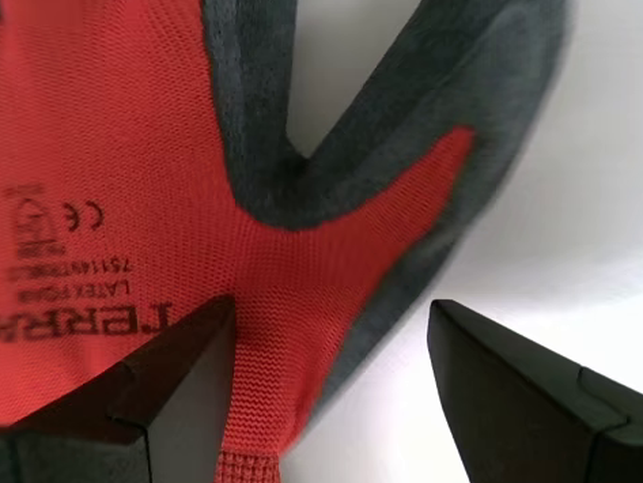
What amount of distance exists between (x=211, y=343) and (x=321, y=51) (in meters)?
0.068

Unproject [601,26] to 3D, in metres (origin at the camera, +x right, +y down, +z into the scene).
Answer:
(0.057, -0.044, 0.110)

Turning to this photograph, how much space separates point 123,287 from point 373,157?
5.6 cm

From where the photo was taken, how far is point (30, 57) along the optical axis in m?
0.095

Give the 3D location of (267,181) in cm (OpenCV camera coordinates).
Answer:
(-1.1, -1.2, 10.2)

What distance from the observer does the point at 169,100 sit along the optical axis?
3.75 inches

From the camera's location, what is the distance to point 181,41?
92 mm

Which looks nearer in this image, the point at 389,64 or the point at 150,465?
the point at 150,465

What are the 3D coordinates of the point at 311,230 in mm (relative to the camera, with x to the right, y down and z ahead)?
(-2, -2, 102)

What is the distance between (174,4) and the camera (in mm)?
89

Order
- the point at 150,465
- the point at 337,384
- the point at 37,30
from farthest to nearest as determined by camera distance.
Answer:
the point at 337,384, the point at 37,30, the point at 150,465

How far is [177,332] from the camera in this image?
0.275 feet

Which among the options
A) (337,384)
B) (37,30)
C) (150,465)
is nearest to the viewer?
(150,465)

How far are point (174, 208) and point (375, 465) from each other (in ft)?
0.274

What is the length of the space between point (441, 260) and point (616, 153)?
4.6cm

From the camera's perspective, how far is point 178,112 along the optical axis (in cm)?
9.6

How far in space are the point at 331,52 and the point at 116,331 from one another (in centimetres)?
7.5

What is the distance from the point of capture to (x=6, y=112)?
98 millimetres

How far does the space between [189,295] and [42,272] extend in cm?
3.1

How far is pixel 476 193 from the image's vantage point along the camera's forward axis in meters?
0.097

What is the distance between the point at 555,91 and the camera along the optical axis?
11.3cm

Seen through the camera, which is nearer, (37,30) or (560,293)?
(37,30)
